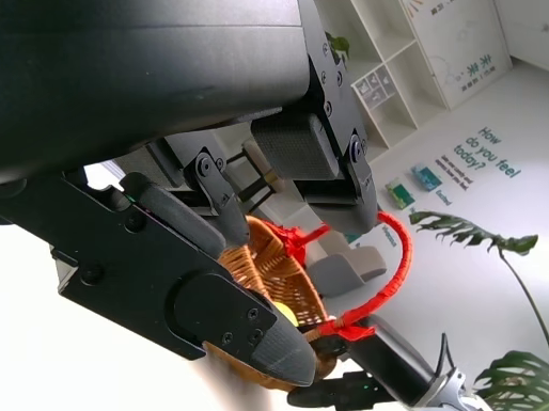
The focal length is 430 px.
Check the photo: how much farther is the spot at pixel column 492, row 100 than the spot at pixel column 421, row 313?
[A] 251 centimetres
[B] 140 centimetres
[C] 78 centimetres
C
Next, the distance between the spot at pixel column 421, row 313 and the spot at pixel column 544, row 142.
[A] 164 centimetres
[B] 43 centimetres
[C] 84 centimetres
A
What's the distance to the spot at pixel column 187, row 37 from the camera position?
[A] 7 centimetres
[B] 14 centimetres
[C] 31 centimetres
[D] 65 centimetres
A
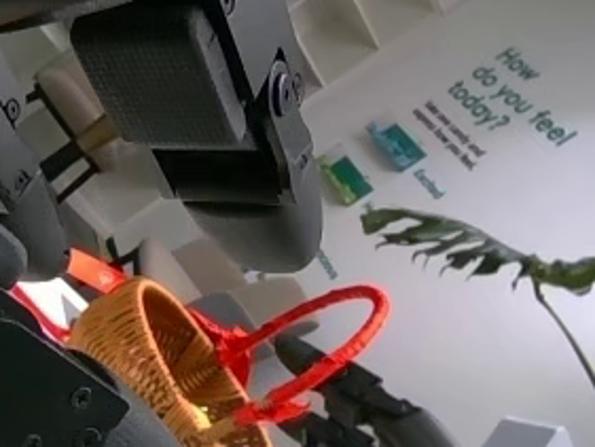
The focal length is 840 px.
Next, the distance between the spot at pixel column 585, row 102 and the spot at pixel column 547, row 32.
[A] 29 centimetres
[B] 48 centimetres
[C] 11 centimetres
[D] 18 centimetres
B
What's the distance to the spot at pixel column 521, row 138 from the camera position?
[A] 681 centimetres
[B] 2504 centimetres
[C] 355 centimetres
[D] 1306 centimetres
C
